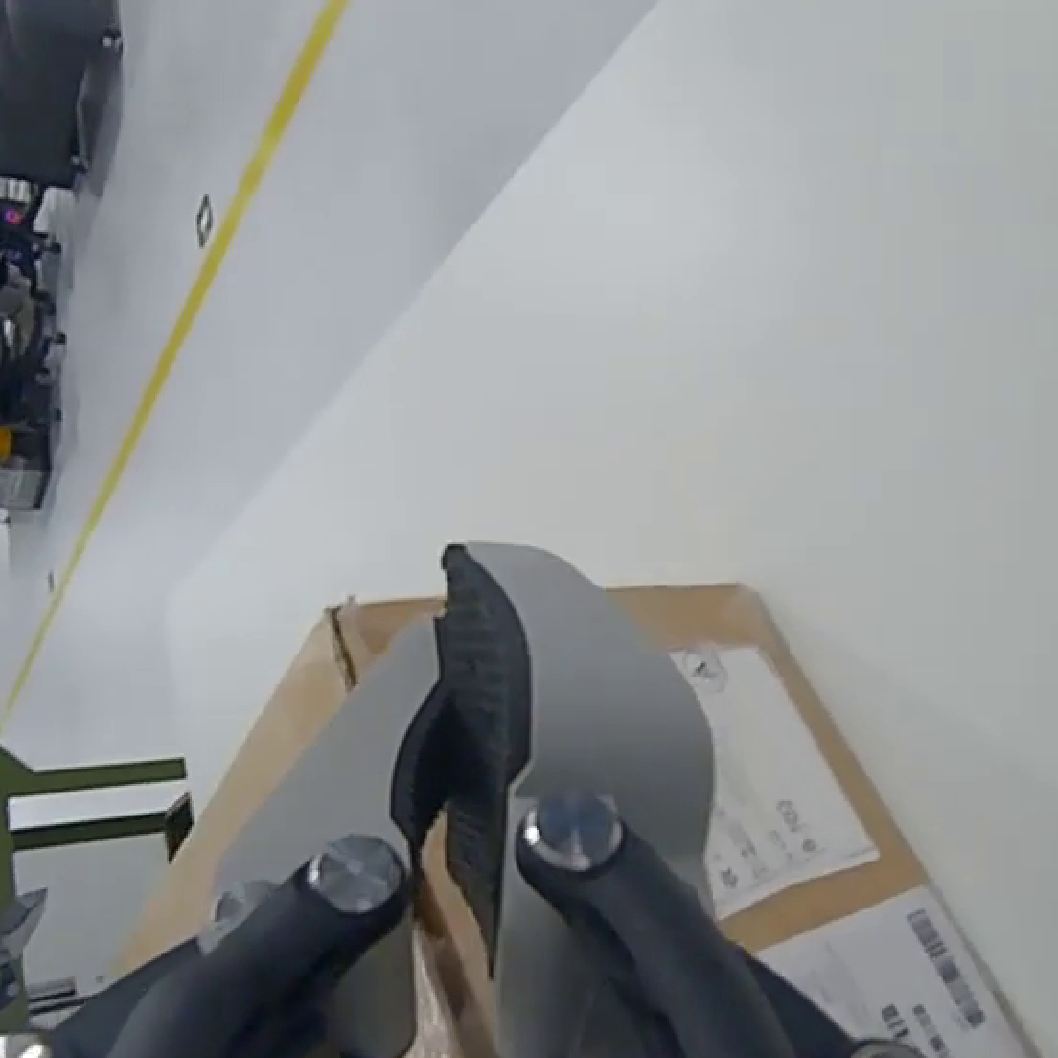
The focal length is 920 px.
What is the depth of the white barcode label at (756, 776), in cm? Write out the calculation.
Physical span ~ 6.8 cm
Edge pixels: (706, 646), (797, 883)
Apparent span = sqrt((797 - 706)**2 + (883 - 646)**2) = 254 px
Depth = focal length * physical span / apparent span = 920 * 6.8 / 254 = 24.6 cm
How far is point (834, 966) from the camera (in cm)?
22.8
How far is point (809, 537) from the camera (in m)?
0.295
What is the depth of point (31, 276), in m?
4.171
